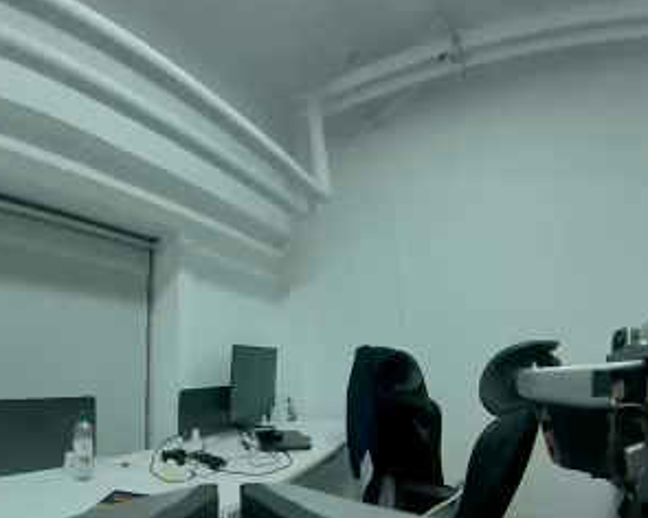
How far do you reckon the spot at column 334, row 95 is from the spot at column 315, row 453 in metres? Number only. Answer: 2.25
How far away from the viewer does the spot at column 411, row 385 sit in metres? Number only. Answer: 1.30
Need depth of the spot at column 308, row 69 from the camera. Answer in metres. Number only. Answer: 2.40
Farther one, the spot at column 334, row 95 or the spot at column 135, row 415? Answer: spot at column 334, row 95
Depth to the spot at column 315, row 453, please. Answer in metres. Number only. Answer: 1.26
